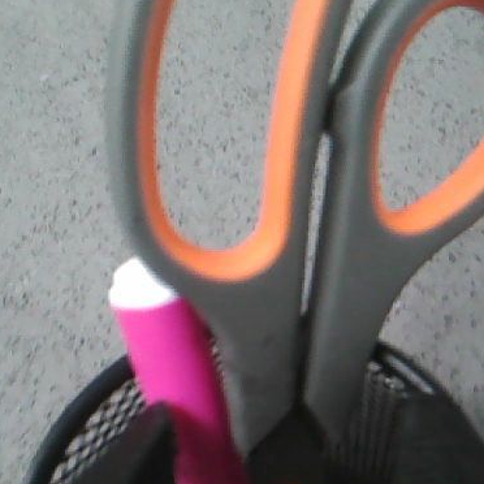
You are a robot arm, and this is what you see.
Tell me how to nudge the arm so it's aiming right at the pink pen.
left: 21 millimeters, up: 27 millimeters

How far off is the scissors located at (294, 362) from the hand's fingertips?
22 millimeters

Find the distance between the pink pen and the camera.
100 millimeters

